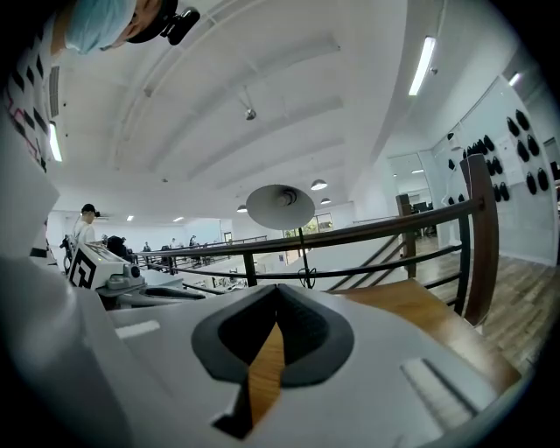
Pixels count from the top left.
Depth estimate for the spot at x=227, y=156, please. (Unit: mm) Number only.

3884

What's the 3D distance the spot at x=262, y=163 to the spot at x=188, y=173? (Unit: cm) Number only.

281.7

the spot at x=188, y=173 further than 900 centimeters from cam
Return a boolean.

false

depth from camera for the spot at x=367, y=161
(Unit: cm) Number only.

249.1

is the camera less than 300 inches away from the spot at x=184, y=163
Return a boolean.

true

